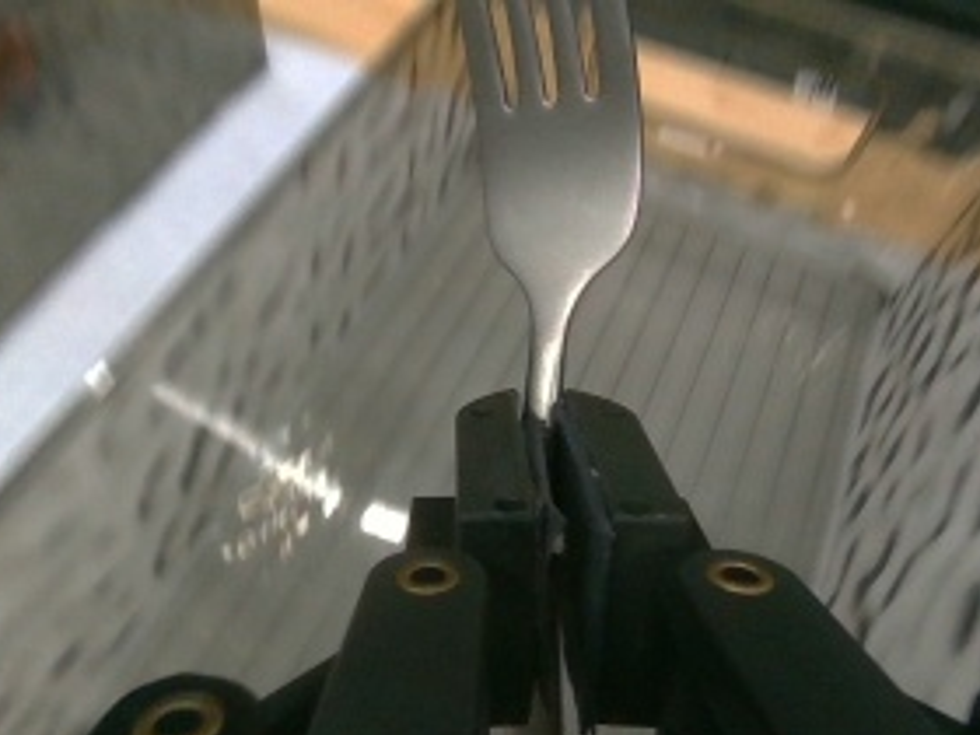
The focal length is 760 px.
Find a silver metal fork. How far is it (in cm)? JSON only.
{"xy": [561, 131], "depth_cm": 10.8}
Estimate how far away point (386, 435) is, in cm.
21.3
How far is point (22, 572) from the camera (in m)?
0.13
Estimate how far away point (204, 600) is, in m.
0.19
